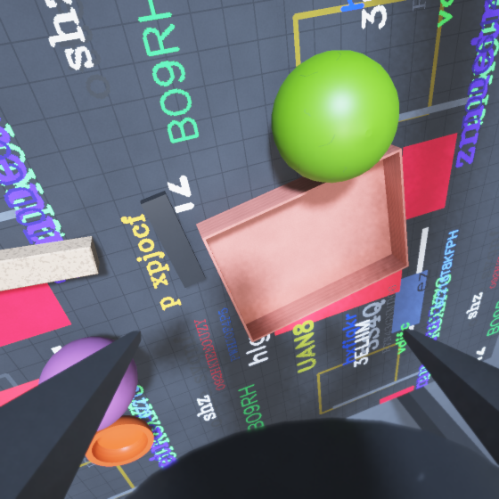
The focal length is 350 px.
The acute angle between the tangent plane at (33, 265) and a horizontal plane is 0°.
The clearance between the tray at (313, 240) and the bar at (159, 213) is 0.009 meters.
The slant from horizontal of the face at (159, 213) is 0°.
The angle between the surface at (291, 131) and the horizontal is 65°.
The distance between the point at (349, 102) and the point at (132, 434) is 0.295 meters.
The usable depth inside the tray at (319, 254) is 0.018 meters.
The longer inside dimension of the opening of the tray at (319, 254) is 0.131 meters.
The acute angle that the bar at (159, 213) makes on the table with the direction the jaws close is 73°.
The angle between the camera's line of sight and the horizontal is 55°.
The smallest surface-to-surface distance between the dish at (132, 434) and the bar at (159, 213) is 0.126 meters.
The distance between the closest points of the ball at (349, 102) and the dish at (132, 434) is 0.228 meters.
